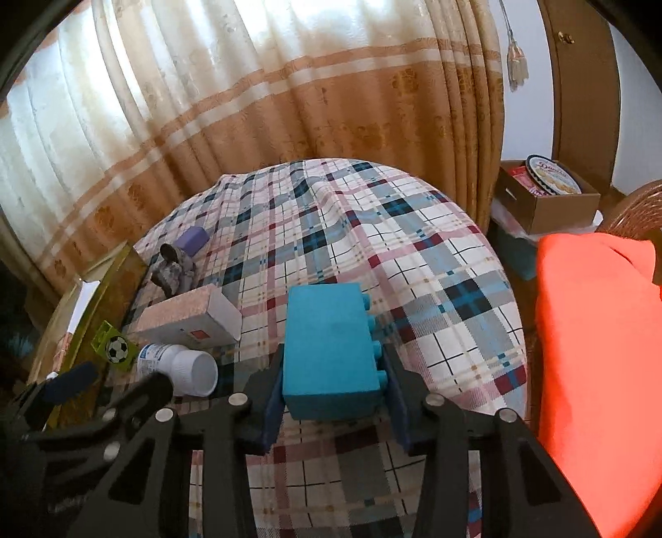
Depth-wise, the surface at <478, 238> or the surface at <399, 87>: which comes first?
surface at <478, 238>
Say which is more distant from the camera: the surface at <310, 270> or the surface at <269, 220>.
surface at <269, 220>
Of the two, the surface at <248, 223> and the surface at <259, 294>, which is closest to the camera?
surface at <259, 294>
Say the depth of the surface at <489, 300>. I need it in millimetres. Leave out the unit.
126
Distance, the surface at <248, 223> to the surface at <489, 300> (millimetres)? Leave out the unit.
262
